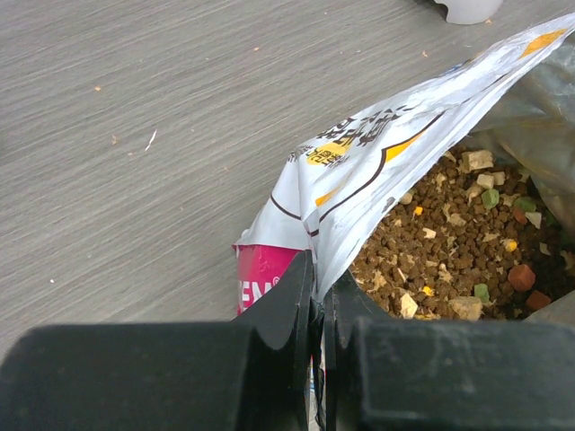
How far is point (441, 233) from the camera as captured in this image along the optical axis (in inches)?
12.27

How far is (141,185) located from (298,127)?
170 mm

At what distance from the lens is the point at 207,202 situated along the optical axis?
15.51 inches

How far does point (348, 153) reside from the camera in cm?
14.7

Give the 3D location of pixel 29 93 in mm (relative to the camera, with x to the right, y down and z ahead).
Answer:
(-259, -123, 414)

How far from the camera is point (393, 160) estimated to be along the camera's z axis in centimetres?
12.2

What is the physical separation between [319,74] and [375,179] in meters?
0.353

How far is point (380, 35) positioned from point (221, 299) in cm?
35.6

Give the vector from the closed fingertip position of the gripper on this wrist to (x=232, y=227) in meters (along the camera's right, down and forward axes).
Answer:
(-0.064, -0.007, 0.240)

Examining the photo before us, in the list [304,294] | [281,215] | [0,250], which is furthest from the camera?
[0,250]

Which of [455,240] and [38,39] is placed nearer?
[455,240]

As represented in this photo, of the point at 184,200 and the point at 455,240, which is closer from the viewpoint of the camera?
the point at 455,240

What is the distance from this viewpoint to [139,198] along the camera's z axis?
392 millimetres

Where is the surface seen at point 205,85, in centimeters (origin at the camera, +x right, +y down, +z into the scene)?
(-8.8, -14.0, 42.8)

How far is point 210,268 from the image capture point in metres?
0.377

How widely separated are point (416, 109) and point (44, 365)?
12.9 centimetres

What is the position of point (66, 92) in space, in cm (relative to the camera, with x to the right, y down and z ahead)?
(-22.5, -12.7, 41.7)

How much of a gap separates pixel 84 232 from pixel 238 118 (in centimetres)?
18.6

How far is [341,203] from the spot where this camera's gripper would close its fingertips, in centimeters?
3.5

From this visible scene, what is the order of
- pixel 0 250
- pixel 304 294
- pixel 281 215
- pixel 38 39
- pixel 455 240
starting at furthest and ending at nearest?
pixel 38 39, pixel 0 250, pixel 455 240, pixel 281 215, pixel 304 294

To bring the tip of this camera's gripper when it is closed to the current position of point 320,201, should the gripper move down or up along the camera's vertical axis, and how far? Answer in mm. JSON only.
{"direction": "up", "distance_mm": 23}

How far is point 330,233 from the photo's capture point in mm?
117

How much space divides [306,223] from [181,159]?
299 mm

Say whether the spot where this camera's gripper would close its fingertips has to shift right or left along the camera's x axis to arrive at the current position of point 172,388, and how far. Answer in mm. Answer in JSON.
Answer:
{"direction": "left", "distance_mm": 20}

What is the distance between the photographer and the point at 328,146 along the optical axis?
0.539ft

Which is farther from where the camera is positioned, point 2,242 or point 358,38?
point 358,38

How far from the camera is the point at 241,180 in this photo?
0.402 metres
